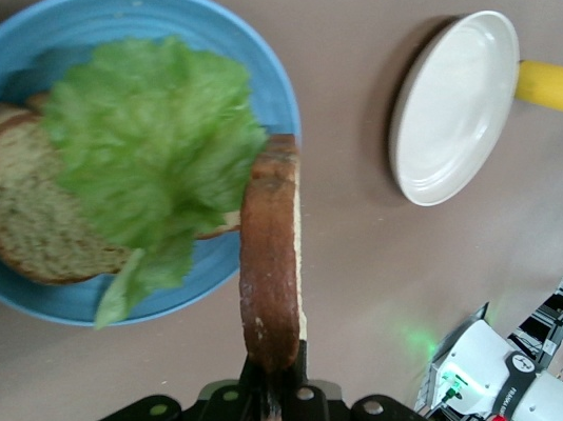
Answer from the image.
The range from the camera to the spot at <120, 53> is 0.207 meters.
The camera is separated from the spot at <434, 2> by 0.352 meters.
The straight-line distance between the spot at <466, 18> and the spot at <116, 253> is 0.342 meters.
The distance from the spot at <434, 2> to the spot at <74, 117> is 0.313 meters.
The distance separating the spot at <275, 71> and the spot at <429, 264> is roughly 0.426 meters.
In camera coordinates, the spot at <74, 117> has a depth of 0.199 meters.
The scene depth at the spot at <429, 264> is 0.581 meters.
From the lens, the spot at <275, 71> is about 0.256 meters away.
